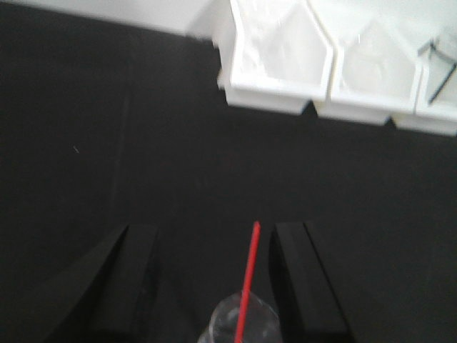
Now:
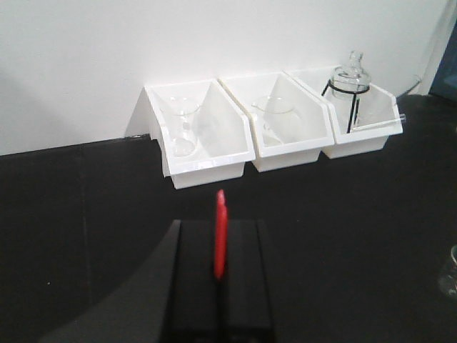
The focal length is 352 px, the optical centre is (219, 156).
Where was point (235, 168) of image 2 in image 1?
[296, 103]
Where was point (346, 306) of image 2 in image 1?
[377, 278]
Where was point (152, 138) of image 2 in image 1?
[214, 46]
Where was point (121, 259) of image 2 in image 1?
[155, 153]
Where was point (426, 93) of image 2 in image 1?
out of view
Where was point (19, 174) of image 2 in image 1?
[69, 34]
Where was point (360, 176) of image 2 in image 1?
[425, 156]
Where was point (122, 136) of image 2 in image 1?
[184, 33]
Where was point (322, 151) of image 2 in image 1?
[390, 118]
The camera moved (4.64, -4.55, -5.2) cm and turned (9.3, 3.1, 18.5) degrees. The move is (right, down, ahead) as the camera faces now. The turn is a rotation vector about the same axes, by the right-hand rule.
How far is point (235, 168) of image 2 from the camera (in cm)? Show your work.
Same point in image 1: (296, 103)
Lens distortion: small
With the camera's turn undone = (296, 103) rotated by (-9.3, -3.1, -18.5) degrees = (264, 142)
Shift in x = 264 - 235 = 29 px
Pixels from centre = 264 - 219 = 45 px
Depth = (focal length * move right - pixels from centre * move ahead) / shift = (352 * 4.64 - 45 * (-5.2)) / 29 = (1633.28 - (-234)) / 29 = 1867.28 / 29 = 64.4 cm
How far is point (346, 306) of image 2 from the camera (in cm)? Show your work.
Same point in image 1: (377, 278)
Lens distortion: small
With the camera's turn undone = (377, 278) rotated by (-9.3, -3.1, -18.5) degrees = (404, 284)
Shift in x = 404 - 346 = 58 px
Pixels from centre = 404 - 219 = 185 px
Depth = (focal length * move right - pixels from centre * move ahead) / shift = (352 * 4.64 - 185 * (-5.2)) / 58 = (1633.28 - (-962)) / 58 = 2595.28 / 58 = 44.7 cm
